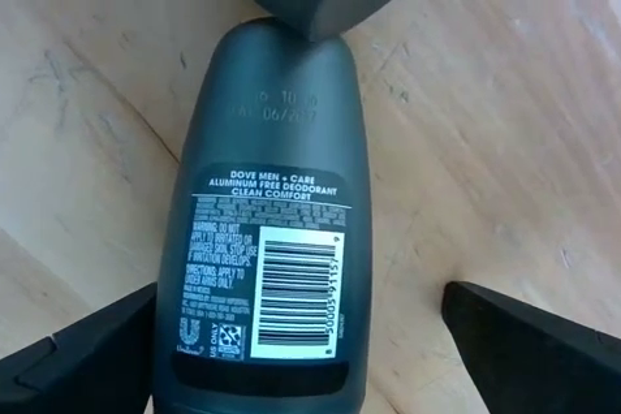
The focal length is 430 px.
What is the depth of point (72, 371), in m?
0.063
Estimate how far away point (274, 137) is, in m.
0.071
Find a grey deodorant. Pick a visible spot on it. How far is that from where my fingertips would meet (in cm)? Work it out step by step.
Where the fingertips would meet: at (321, 307), depth ≈ 10.9 cm
Grey deodorant: at (271, 262), depth ≈ 7.0 cm
Forward = object depth - fingertip depth = 7.0 - 10.9 = -3.9 cm
Right of the fingertips ≈ -1.2 cm
Down from the fingertips ≈ -1.4 cm
Total distance = √(forward² + right² + down²) = √((-3.9)² + (-1.2)² + (-1.4)²) = 4.3 cm
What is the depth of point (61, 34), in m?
0.081
